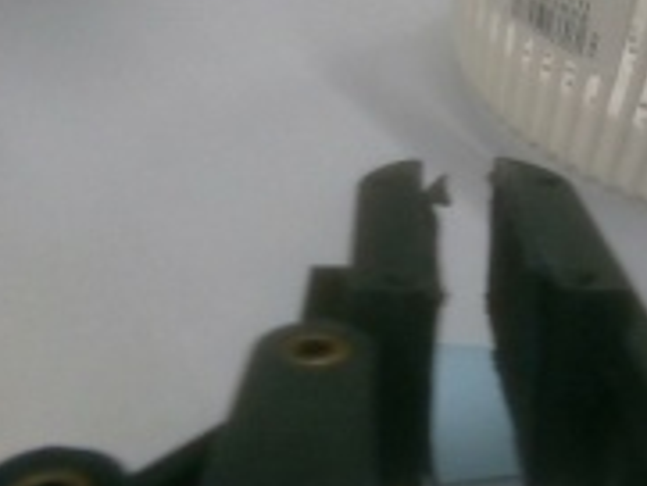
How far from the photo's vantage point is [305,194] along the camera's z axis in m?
0.241

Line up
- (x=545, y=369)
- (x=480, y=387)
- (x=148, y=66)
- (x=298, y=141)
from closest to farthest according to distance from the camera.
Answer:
(x=545, y=369) → (x=480, y=387) → (x=298, y=141) → (x=148, y=66)

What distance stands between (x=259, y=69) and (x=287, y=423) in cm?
23.3

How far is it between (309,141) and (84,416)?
4.35 inches

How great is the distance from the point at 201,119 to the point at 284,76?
3.6 cm

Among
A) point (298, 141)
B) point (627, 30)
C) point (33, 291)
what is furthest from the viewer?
point (298, 141)

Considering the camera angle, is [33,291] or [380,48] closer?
[33,291]

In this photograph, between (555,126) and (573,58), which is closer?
(573,58)

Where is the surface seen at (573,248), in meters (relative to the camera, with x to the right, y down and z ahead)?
(0.027, 0.001, 0.082)

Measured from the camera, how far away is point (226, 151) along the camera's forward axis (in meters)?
0.254

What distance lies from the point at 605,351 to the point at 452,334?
0.131m

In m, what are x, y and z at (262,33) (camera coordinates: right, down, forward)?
(-0.023, -0.081, 0.297)

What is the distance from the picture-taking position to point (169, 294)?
217 millimetres

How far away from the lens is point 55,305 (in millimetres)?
216

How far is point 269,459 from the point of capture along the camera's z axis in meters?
0.060

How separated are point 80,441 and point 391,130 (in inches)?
5.31

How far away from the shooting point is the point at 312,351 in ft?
0.242

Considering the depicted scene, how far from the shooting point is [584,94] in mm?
217

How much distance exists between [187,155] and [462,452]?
0.133 metres

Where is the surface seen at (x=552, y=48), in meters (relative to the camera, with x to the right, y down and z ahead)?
(0.066, -0.056, 0.214)

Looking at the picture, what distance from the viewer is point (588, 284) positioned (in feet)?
0.249

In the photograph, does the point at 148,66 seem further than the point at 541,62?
Yes

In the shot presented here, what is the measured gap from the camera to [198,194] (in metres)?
0.242
